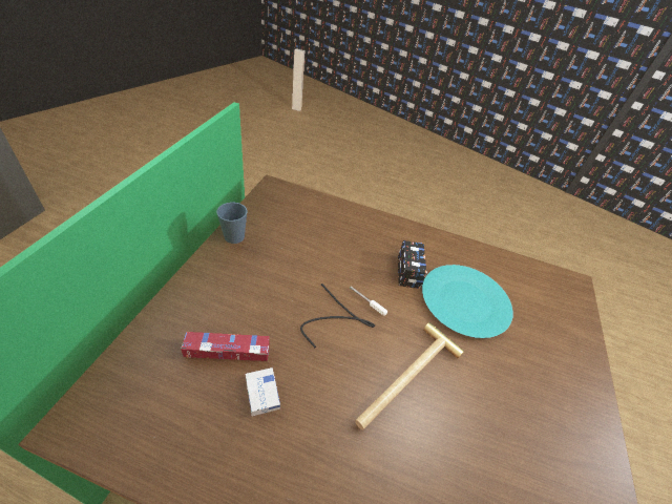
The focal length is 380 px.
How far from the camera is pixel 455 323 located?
1026 mm

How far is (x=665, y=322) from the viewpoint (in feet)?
7.103

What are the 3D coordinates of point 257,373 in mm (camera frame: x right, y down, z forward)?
(-176, 272, 846)

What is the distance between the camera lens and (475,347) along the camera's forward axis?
3.267 ft

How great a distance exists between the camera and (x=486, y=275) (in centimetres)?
116.7

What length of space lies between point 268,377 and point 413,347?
1.232 ft

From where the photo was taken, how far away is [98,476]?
0.696 meters

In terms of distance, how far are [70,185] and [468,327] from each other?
2.515 metres

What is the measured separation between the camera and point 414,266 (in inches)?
42.40

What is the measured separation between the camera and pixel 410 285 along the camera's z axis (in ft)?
3.631

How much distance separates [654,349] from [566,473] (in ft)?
5.662

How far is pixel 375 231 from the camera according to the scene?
4.178 feet

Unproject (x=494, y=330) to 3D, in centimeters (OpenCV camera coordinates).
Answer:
(43.0, 21.3, 102.5)

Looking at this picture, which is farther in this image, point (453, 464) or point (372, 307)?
point (372, 307)

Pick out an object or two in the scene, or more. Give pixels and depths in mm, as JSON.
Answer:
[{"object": "cup", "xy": [232, 228], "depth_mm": 1098}, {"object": "hammer", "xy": [410, 374], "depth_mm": 889}, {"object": "plate", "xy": [467, 301], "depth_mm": 1098}]

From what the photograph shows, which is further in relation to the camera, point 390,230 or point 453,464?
point 390,230

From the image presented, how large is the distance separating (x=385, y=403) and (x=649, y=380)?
1.810 m
